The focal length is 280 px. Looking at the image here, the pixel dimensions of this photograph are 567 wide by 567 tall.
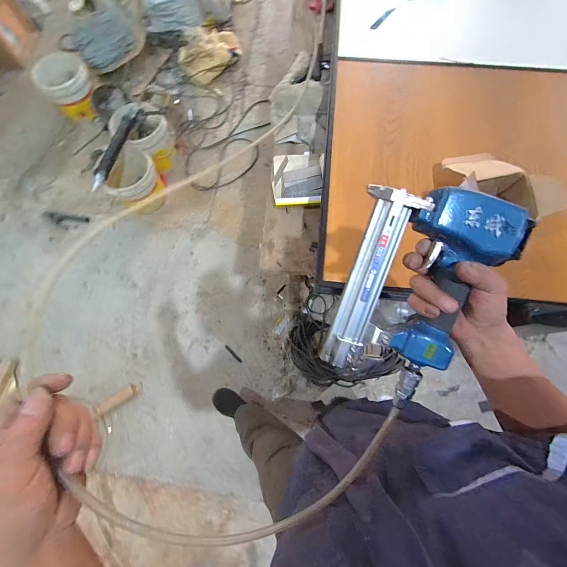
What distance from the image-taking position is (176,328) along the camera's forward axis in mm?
1507

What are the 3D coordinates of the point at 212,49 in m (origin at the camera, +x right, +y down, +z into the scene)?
(-0.478, -1.573, 1.896)

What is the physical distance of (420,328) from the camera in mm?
321

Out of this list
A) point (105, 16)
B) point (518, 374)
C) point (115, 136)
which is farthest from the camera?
point (105, 16)

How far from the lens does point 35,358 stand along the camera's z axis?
1.454 metres

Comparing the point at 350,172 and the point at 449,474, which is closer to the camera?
the point at 449,474

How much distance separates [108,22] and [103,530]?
2817mm

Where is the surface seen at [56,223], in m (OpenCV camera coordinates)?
(-1.354, -0.357, 1.676)

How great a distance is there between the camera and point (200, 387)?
1.422 meters

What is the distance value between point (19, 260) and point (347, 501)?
205.0 centimetres

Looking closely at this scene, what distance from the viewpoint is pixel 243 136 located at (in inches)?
72.89

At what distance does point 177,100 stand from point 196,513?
2.397 m

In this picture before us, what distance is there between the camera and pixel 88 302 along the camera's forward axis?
155.7 centimetres

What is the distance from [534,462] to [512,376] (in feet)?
0.328

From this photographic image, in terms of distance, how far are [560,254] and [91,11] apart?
2.645 meters

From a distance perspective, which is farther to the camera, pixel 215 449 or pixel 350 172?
pixel 215 449

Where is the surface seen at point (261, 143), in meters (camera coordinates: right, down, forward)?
(-0.144, -0.904, 1.823)

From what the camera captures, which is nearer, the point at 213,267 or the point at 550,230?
the point at 550,230

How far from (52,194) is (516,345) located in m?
2.326

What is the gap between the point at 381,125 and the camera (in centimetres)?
63.7

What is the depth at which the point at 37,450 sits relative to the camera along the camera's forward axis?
0.736 ft

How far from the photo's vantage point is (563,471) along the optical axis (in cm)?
24.5

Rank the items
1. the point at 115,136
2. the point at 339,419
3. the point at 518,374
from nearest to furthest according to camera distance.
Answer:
the point at 518,374 < the point at 339,419 < the point at 115,136
